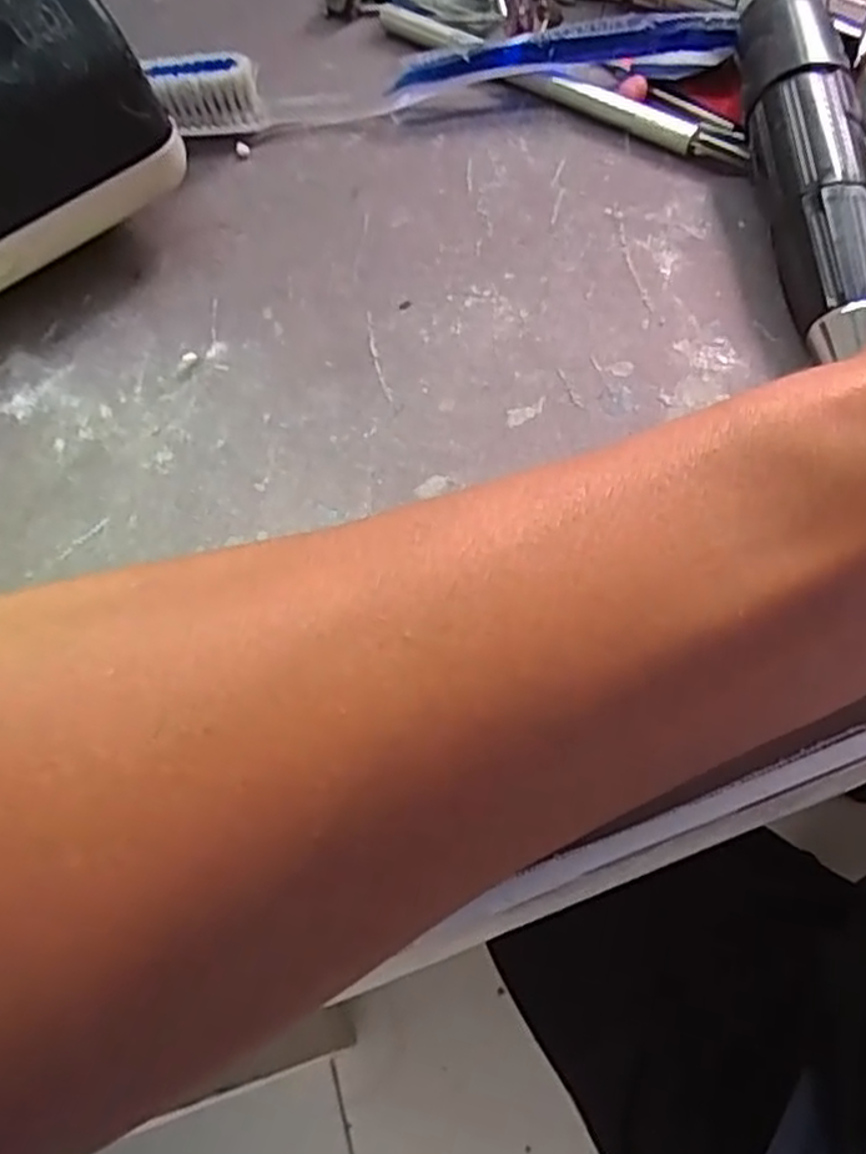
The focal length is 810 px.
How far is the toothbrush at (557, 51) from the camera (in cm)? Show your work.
Opposite edges: (158, 100), (734, 47)
Real size across the line of sight ≈ 17.2 cm
Size in the image = √((734 - 158)² + (100 - 47)²) = 578 px
Depth = focal length · real size / size in the image = 810 · 17.2 / 578 = 24.1 cm
